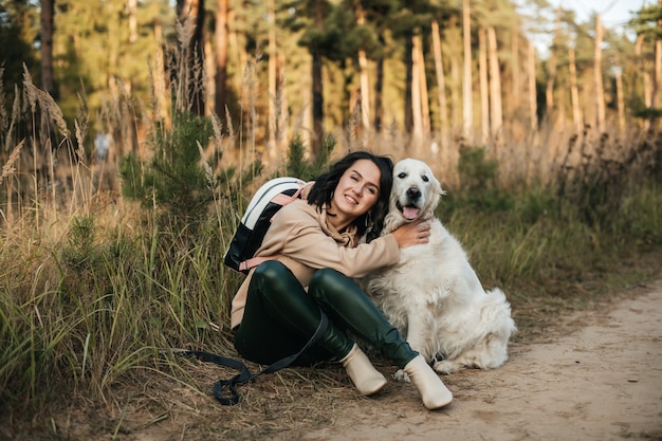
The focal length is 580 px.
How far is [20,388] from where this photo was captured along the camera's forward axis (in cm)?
230

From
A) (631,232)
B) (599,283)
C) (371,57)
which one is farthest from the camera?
(371,57)

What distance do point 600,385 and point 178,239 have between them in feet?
7.97

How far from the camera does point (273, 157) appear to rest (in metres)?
5.03

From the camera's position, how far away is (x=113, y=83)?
406 cm

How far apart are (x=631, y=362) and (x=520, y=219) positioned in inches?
121

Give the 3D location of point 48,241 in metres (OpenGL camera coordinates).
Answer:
(-1.47, -0.11, -3.04)

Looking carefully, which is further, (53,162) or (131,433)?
(53,162)

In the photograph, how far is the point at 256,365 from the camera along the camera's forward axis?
10.2ft

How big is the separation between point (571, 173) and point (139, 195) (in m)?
5.67

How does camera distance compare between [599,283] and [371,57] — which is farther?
[371,57]

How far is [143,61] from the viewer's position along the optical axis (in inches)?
682

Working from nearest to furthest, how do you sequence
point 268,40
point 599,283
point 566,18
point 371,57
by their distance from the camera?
point 599,283 → point 371,57 → point 268,40 → point 566,18

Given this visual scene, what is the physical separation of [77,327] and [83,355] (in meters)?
0.19

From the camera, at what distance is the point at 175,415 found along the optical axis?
8.17 feet

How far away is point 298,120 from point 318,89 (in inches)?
275

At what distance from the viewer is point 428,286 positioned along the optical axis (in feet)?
10.3

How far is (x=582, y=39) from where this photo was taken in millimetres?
37750

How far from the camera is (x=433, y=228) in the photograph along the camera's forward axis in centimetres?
333

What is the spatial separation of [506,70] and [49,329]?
40784 mm

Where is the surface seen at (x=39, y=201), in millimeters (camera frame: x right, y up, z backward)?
(-1762, 115, -3537)

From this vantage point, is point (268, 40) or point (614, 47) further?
point (614, 47)

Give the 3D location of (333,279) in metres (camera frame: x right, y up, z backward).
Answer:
(0.01, -0.28, -2.72)
